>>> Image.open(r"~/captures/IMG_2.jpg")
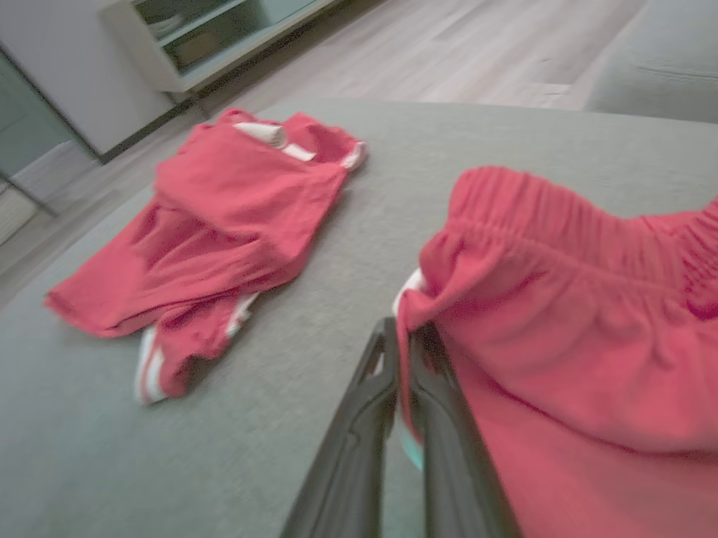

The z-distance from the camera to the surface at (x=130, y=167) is 1.74 meters.
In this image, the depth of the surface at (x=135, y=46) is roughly 1.69 meters.
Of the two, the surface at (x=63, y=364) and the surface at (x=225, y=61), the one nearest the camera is the surface at (x=63, y=364).
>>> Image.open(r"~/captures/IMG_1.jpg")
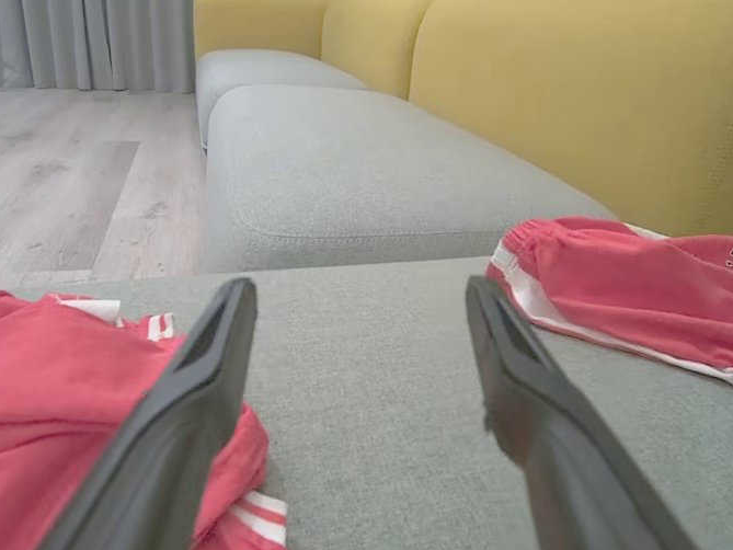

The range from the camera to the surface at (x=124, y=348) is 0.23 meters.
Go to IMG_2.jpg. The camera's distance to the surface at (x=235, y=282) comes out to 0.20 meters.
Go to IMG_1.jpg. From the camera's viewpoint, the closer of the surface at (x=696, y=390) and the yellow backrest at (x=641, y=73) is the surface at (x=696, y=390).
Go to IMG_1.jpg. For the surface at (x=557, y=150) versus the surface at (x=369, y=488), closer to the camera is the surface at (x=369, y=488).
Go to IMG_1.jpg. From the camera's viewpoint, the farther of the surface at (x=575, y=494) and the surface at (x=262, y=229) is the surface at (x=262, y=229).
